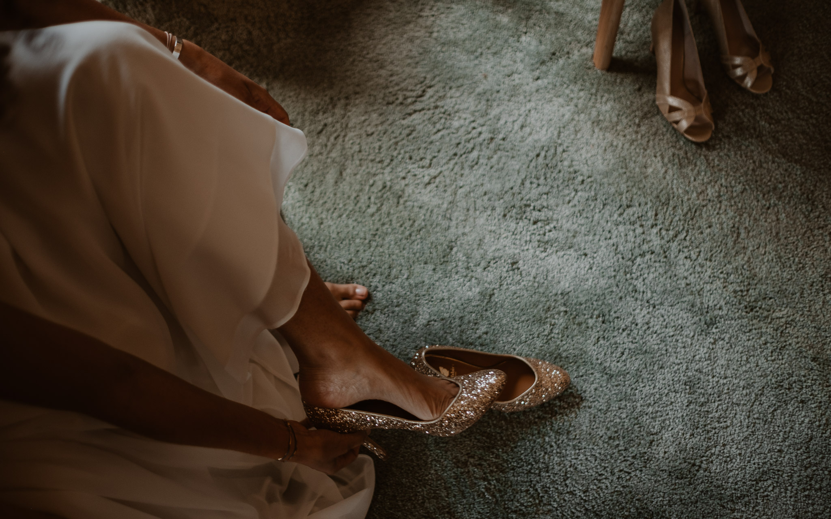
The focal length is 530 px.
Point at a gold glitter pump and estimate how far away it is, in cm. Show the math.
Location: (398, 418)
Endpoints: (315, 426), (498, 394)
Span in the image = sqrt((498 - 315)^2 + (426 - 394)^2) = 186 px
True span: about 23.0 cm
Depth = focal length * true span / span in the image = 530 * 23.0 / 186 = 65.5 cm
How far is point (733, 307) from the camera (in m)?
0.78
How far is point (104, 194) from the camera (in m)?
0.44
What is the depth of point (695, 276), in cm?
80.2
